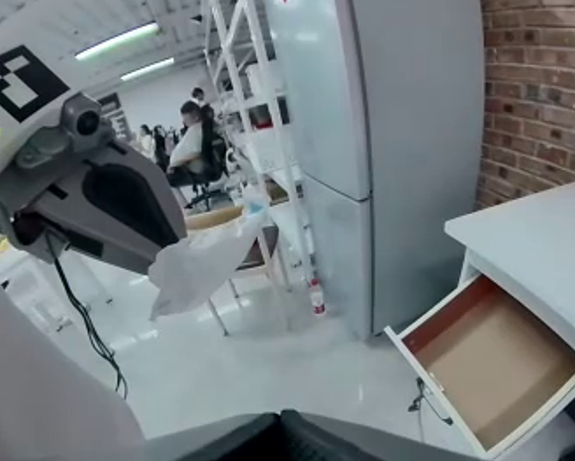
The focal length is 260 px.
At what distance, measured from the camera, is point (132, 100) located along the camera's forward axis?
16.183 ft

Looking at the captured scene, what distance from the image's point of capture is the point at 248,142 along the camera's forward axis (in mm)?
1663

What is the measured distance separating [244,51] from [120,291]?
2.223 m

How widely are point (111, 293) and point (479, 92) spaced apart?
9.062 feet

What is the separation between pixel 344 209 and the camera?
3.153 feet

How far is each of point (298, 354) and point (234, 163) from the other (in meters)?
2.885

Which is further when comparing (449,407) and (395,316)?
(395,316)

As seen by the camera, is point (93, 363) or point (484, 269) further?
point (93, 363)

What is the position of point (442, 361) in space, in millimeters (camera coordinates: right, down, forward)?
(378, 302, 534)

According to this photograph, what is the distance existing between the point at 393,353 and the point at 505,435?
2.490 ft

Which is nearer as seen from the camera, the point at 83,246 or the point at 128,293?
the point at 83,246

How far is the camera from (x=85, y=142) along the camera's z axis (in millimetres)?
164

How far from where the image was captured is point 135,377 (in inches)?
47.41

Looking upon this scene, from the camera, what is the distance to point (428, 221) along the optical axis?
96.8cm

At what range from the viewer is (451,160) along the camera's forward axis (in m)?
0.888

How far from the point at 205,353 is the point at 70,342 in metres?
1.302

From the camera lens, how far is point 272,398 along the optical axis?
984mm

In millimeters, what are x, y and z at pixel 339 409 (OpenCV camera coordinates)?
(213, 701, 892)

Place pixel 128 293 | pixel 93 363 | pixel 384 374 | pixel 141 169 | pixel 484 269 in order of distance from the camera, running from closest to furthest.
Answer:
pixel 141 169, pixel 484 269, pixel 384 374, pixel 93 363, pixel 128 293

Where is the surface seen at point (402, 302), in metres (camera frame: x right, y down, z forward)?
(0.524, 0.313, 1.118)

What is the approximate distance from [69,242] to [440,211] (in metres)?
1.107

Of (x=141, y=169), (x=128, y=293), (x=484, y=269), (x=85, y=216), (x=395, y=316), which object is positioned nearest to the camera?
(x=85, y=216)

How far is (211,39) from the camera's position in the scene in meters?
2.807
